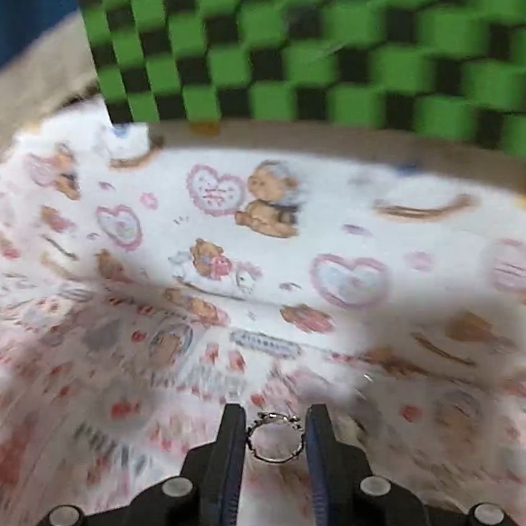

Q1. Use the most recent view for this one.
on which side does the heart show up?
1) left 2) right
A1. 2

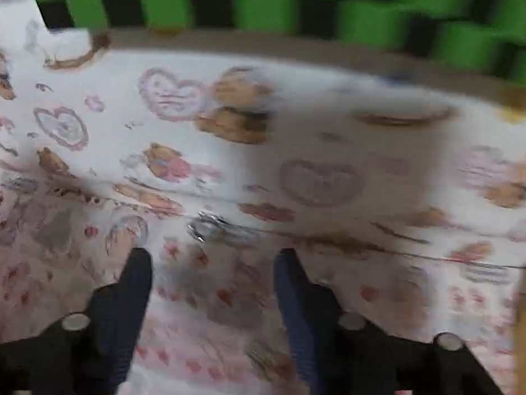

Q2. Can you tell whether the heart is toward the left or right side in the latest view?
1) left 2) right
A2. 1

